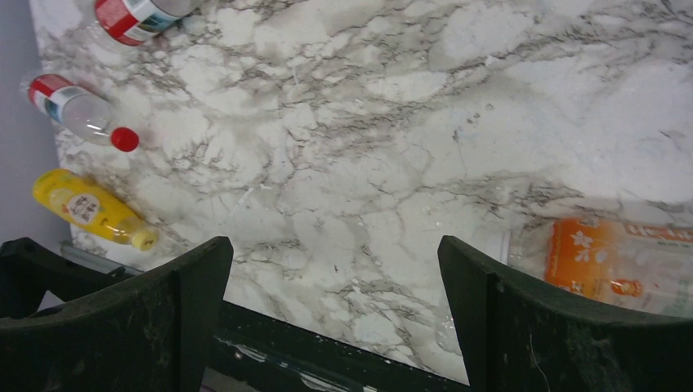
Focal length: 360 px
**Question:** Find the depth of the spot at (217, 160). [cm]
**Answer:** 45.4 centimeters

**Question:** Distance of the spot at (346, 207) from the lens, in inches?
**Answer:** 15.0 inches

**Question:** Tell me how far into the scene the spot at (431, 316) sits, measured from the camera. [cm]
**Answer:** 35.9 centimeters

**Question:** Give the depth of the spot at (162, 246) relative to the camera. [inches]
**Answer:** 21.6 inches

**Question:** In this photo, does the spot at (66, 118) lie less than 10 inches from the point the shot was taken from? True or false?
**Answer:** False

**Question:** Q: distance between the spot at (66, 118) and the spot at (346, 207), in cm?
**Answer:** 42.4 centimeters

